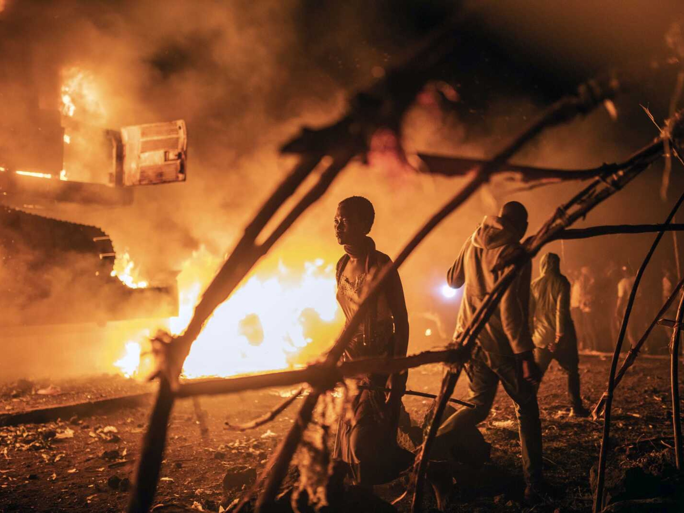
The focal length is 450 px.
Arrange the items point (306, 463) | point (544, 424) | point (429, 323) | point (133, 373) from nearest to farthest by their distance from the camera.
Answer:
1. point (306, 463)
2. point (544, 424)
3. point (133, 373)
4. point (429, 323)

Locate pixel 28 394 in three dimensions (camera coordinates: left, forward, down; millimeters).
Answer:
(5797, 8458, 2548)

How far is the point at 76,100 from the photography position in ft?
44.6

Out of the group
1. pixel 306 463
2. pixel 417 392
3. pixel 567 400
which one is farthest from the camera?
pixel 567 400

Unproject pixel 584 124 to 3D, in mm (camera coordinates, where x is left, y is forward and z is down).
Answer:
(-7109, 13252, -3868)

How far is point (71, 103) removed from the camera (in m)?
13.4

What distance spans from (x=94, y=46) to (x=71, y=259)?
717cm

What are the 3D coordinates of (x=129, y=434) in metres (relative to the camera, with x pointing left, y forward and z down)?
(3.02, 6.50, 2.54)

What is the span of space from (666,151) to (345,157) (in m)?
1.56

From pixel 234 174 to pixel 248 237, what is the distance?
17.1 m

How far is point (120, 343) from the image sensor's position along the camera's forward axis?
13.2m

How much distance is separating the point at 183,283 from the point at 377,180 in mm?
7694

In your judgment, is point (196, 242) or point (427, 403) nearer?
point (427, 403)

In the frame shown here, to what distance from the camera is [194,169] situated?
18.1 metres

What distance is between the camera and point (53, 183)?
38.8 ft

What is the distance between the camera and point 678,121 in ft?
7.79

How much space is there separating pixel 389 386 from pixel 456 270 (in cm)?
156

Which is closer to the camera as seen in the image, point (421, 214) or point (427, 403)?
point (427, 403)

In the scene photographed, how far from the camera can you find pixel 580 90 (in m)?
1.65

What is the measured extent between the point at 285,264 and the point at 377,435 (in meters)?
13.3

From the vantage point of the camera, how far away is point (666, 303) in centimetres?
362

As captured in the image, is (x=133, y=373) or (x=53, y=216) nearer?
(x=133, y=373)

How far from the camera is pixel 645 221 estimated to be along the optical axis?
13060mm
